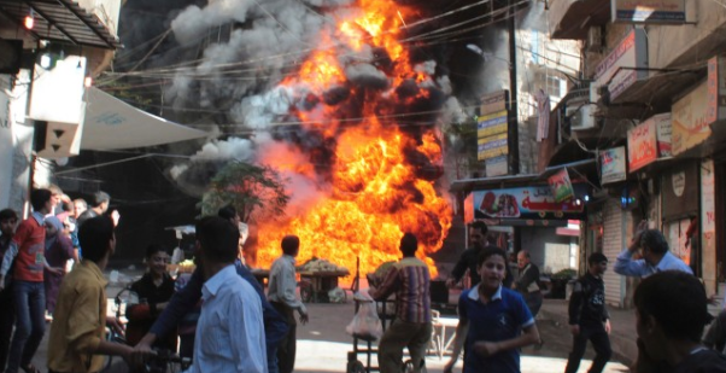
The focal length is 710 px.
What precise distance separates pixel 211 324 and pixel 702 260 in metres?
12.6

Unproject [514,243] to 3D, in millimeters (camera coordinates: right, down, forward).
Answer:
(5707, 2137, 26755)

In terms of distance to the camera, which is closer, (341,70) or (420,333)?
(420,333)

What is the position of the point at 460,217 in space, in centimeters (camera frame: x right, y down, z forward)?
(476, 154, 3480)

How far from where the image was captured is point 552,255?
30890mm

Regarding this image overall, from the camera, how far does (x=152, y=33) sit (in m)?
33.3

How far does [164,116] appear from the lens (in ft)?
104

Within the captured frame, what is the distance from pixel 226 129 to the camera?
3267 centimetres

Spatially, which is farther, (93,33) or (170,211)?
(170,211)

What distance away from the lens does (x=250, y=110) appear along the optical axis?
106 feet

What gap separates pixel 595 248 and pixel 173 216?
64.7ft

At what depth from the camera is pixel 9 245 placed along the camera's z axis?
6.08 metres

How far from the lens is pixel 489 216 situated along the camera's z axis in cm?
2283

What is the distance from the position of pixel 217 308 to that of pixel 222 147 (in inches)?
1148

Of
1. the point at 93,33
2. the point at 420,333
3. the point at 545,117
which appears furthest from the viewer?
the point at 545,117

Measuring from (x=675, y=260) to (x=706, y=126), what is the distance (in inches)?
246

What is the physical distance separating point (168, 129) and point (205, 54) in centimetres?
1804

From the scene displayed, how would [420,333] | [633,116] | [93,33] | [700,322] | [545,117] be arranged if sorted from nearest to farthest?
[700,322] < [420,333] < [93,33] < [633,116] < [545,117]

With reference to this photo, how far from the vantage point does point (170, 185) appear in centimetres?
3268

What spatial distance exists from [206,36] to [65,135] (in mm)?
23659

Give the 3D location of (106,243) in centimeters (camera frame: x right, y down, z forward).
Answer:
(-131, 29, 362)

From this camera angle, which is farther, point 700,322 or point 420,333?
point 420,333

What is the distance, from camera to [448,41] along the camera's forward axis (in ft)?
123
